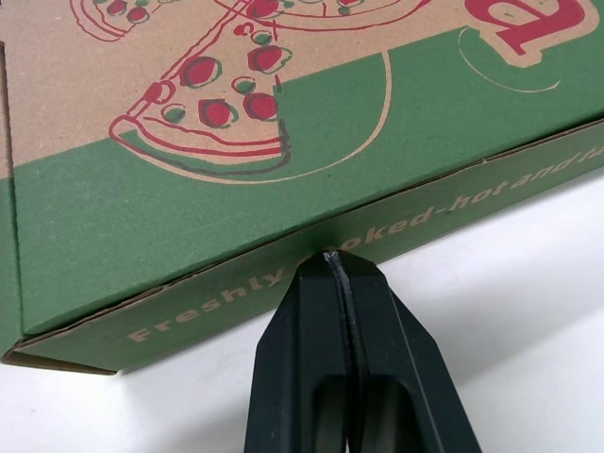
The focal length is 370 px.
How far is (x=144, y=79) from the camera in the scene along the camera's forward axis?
10.2cm

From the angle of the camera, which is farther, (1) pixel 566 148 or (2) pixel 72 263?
(1) pixel 566 148

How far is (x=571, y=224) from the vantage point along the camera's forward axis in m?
0.139

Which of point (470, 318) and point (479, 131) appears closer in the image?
point (479, 131)

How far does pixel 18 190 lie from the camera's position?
87 mm

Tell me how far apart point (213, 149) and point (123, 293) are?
0.039m

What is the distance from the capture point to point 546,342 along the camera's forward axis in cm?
12.3

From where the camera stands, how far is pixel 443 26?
10.8 centimetres

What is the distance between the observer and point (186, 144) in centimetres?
9.2

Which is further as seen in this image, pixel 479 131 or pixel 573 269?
pixel 573 269

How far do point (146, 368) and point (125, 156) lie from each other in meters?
0.072

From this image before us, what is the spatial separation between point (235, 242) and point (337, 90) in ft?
0.166

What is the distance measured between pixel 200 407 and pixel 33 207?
0.076m

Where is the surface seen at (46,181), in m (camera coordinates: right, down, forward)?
(-0.062, -0.012, 0.088)

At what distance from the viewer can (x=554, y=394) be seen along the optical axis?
11.7 centimetres

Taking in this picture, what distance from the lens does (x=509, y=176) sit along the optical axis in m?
0.109

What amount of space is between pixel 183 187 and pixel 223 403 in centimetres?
7.2

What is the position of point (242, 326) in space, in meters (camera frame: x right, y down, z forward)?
(-0.021, 0.033, 0.126)

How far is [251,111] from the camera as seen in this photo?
0.316 feet

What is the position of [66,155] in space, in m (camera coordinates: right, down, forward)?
(-0.059, -0.019, 0.091)

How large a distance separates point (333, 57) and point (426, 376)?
86 mm
